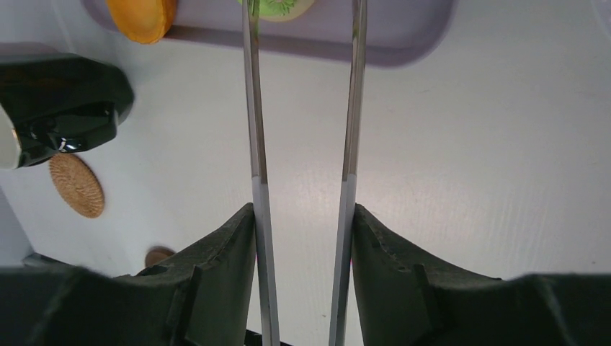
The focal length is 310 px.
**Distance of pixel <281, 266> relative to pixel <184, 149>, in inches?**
approx 6 inches

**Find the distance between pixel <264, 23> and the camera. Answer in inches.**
Pixel <264, 23> sits about 9 inches away.

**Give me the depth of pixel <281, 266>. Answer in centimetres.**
It's about 33 centimetres away.

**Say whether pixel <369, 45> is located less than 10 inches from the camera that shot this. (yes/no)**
yes

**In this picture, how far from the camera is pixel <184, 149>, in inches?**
12 inches, roughly.

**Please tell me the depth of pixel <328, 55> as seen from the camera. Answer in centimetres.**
I'd estimate 21 centimetres.

